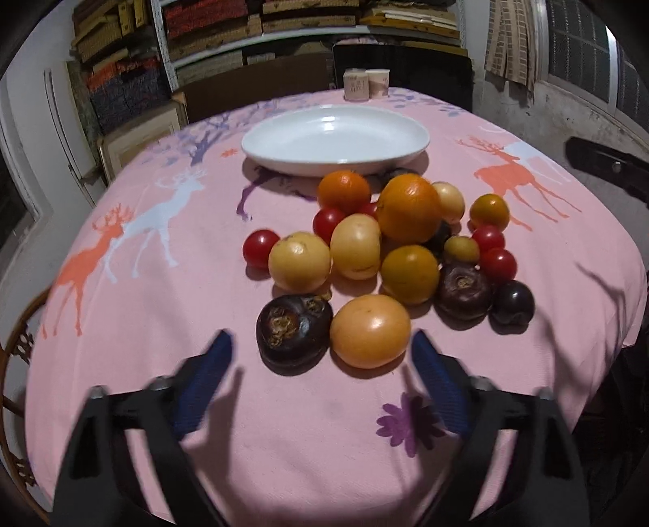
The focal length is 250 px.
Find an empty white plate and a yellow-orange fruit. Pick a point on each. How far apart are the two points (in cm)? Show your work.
Empty white plate: at (336, 138), depth ~ 33.9 cm
Yellow-orange fruit: at (370, 330), depth ~ 11.9 cm
Gap in the image plane ~ 22.5 cm
Depth gap = 33.9 - 11.9 = 22.0 cm
Distance = sqrt(gap in the image plane**2 + depth gap**2) = sqrt(22.5**2 + 22.0**2) = 31.5 cm
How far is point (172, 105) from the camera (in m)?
0.989
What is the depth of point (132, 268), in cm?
20.2
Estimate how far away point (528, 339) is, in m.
0.120
